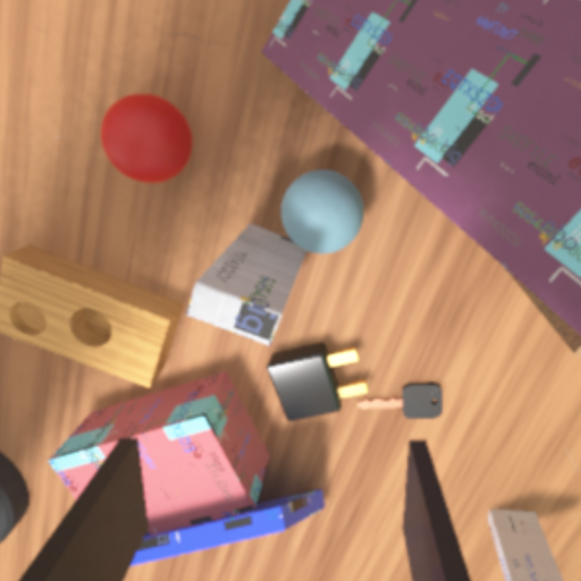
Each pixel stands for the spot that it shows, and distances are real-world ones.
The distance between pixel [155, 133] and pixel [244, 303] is 4 inches.
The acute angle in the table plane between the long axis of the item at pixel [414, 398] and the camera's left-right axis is 7°.
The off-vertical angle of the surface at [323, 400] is 89°.
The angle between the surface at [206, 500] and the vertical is 90°.
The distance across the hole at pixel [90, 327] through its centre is 1 inch.
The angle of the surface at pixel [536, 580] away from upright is 0°.
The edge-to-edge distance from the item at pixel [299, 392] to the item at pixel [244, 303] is 2 inches.
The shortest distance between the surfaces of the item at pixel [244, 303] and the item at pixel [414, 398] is 4 inches.
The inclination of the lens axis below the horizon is 67°.
